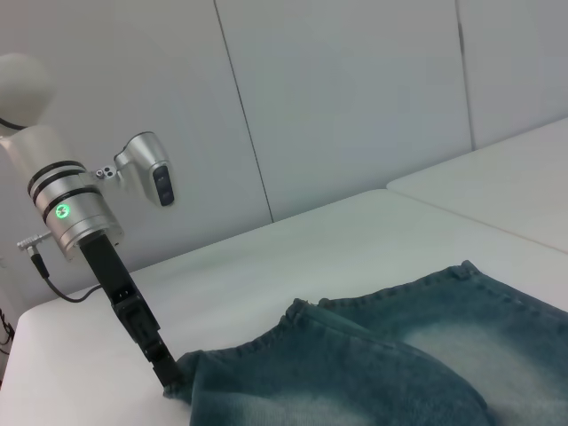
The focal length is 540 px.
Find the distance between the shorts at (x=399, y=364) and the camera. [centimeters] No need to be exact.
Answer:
That's 42 cm.
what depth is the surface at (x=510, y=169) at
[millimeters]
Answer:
832 mm.
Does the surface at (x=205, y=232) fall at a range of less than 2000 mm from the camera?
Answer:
Yes.
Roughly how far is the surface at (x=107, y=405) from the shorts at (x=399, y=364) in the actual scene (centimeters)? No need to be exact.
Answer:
About 28 cm apart.
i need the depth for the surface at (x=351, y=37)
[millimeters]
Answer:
The depth is 838 mm.
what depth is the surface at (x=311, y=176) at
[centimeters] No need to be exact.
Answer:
Its depth is about 89 cm.
